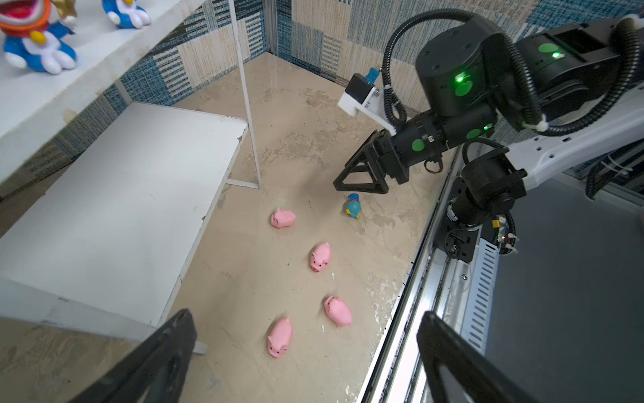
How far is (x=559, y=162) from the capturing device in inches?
12.89

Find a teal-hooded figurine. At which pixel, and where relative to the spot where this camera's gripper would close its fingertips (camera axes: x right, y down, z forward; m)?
(354, 206), offset (0.092, -0.029, 0.363)

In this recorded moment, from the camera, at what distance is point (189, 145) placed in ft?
1.069

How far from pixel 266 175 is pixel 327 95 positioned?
1.138ft

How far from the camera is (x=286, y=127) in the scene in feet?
2.009

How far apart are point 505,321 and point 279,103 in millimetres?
680

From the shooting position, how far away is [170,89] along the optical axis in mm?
639

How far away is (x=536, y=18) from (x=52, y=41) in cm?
73.9

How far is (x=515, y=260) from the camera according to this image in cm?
44.2

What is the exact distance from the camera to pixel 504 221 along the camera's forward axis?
0.481 metres

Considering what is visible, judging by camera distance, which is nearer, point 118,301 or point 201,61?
point 118,301

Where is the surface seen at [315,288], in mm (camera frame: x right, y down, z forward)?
(10, 151, 388)

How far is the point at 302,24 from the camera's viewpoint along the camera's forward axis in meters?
0.757

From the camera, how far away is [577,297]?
0.408 m

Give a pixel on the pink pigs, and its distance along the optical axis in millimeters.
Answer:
(321, 257), 393 millimeters

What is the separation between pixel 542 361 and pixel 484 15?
63.1 cm

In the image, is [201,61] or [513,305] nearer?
[513,305]

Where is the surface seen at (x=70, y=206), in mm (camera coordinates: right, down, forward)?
(-278, 13, 262)

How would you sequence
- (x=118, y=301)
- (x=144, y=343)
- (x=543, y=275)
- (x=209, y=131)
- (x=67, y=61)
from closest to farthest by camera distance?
(x=144, y=343) → (x=67, y=61) → (x=118, y=301) → (x=209, y=131) → (x=543, y=275)
